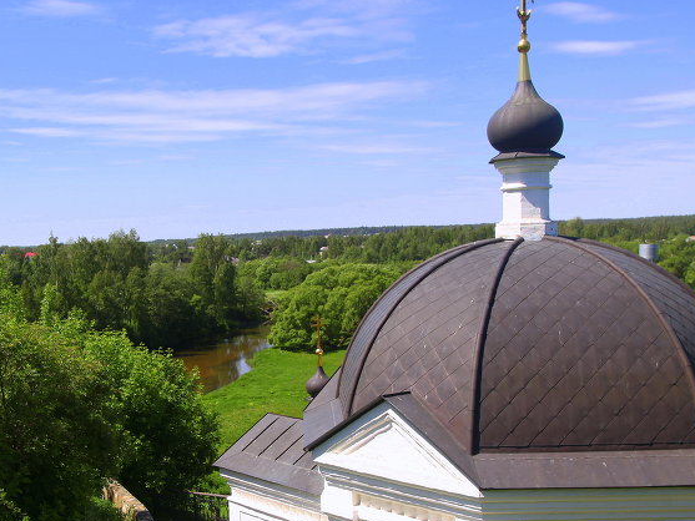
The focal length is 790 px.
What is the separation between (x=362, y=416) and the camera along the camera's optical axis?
878 cm

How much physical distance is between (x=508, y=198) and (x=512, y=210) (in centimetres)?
16

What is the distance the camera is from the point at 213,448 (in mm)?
23661

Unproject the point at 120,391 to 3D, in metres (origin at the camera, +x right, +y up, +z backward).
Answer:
(-6.47, -3.74, -21.48)

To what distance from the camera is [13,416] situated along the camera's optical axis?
11.7 m

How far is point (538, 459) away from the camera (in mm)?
8164

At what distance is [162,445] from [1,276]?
1122 cm

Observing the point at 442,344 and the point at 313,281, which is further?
the point at 313,281

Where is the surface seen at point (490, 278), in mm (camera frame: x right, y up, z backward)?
(1622, -245, -9602)

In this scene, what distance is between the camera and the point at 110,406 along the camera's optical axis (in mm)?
17129

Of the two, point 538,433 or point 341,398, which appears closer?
point 538,433

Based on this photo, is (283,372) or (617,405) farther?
(283,372)

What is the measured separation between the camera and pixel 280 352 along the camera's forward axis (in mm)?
67979

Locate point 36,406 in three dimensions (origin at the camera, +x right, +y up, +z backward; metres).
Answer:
(-5.09, -2.39, -12.12)

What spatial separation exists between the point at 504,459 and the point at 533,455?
12.1 inches

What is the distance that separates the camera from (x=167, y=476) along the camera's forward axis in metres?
22.0

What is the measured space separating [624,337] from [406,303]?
2.51m

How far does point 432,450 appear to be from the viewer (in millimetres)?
8235

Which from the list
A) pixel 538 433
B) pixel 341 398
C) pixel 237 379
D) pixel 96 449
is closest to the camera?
pixel 538 433

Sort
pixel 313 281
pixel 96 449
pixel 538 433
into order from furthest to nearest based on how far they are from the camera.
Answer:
pixel 313 281
pixel 96 449
pixel 538 433

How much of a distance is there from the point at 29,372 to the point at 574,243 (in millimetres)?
8178

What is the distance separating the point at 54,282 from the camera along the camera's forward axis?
186ft

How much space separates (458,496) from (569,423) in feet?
4.59
